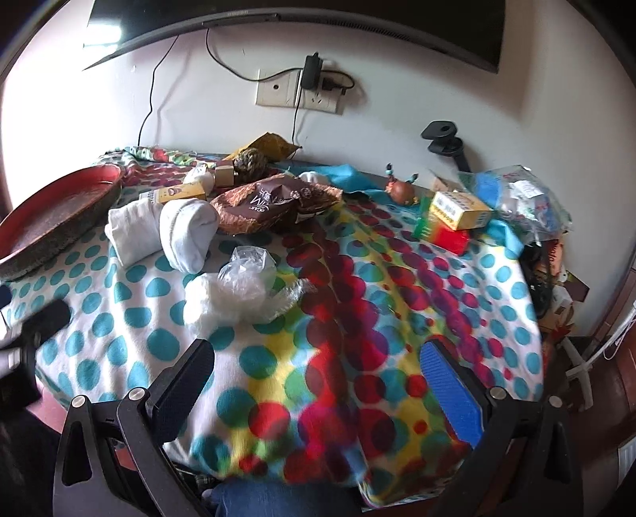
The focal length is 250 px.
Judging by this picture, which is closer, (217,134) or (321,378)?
(321,378)

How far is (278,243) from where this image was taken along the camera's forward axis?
0.805ft

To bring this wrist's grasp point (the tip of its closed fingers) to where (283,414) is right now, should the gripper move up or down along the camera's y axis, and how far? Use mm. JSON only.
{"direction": "down", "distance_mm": 44}

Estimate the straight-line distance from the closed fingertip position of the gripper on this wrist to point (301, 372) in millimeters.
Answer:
27

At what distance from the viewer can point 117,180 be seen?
24.9 centimetres

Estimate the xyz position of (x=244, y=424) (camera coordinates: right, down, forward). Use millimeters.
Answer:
(-40, 85, 111)

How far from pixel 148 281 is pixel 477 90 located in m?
0.652

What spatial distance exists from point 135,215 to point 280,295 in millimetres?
164

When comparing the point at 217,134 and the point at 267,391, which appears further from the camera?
the point at 217,134

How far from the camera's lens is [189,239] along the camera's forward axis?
0.545 ft

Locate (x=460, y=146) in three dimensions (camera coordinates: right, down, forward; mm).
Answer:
(276, -239, 370)

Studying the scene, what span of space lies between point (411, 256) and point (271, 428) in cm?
22.4

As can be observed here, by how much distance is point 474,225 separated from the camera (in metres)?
0.286

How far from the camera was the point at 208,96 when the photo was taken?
402 millimetres

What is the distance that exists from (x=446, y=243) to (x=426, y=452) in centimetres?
25.0

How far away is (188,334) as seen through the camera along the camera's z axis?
14.9cm

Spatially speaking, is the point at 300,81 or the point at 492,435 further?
the point at 300,81

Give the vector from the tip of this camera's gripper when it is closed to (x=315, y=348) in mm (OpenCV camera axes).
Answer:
(-2, 11, 16)

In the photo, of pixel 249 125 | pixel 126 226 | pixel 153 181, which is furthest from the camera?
pixel 249 125

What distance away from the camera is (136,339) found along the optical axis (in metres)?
0.130

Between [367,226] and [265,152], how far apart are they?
9.10 inches

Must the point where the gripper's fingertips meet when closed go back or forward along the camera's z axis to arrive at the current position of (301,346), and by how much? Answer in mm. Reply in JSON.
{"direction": "forward", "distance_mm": 20}

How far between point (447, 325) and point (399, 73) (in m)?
0.471

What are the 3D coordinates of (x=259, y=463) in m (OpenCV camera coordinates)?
(-0.030, 0.101, 0.096)

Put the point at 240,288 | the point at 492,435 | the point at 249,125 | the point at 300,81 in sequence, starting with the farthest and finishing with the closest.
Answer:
the point at 249,125, the point at 300,81, the point at 240,288, the point at 492,435

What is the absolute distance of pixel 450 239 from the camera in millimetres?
278

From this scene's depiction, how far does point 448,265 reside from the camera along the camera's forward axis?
0.862ft
